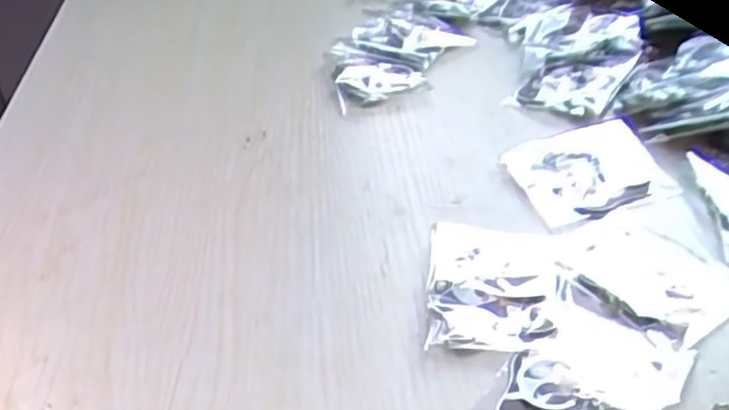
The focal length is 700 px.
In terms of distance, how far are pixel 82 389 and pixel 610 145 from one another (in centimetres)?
27.2

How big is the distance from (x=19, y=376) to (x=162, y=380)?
0.061 metres

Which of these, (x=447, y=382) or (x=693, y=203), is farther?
(x=693, y=203)

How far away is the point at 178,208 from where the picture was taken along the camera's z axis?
354mm

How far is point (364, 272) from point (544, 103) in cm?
16.1

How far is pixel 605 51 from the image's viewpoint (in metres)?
0.403

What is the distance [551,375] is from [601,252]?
0.071 meters

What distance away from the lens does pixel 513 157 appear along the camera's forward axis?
354mm

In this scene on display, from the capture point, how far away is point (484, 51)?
445mm

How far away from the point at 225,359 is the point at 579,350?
13.8 cm

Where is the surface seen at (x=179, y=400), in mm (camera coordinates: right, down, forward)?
(-71, 75, 267)

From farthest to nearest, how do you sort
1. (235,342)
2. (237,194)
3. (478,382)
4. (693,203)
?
(237,194)
(693,203)
(235,342)
(478,382)

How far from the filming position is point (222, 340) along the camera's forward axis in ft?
0.942

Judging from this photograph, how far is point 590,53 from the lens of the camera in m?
0.404

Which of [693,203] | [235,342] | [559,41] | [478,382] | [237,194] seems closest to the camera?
[478,382]

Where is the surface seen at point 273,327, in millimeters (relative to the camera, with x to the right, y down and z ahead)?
(-38, 52, 294)

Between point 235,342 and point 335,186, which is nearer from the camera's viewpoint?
point 235,342

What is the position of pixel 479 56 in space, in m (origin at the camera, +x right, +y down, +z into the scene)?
(0.073, -0.094, 0.441)

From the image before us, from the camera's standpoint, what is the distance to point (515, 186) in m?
0.345

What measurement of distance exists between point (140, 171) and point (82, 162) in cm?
6.3

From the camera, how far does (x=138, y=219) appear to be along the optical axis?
35.0 centimetres

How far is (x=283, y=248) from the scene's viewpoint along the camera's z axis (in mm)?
332
